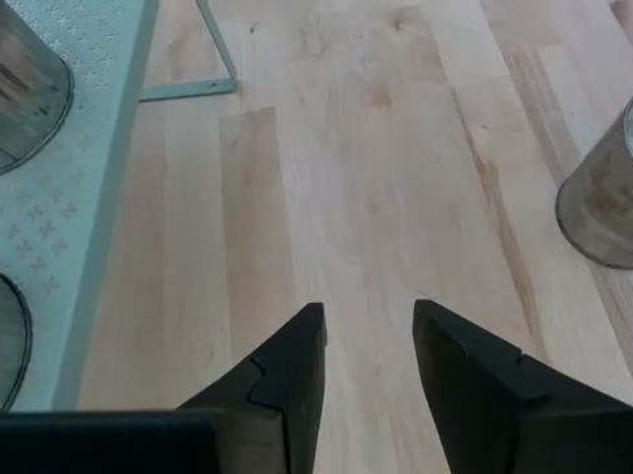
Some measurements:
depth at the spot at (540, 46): 33.7 centimetres.
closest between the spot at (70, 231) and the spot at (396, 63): The spot at (70, 231).
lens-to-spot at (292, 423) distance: 6.3 centimetres.
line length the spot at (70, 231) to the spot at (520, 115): 30.3 centimetres.
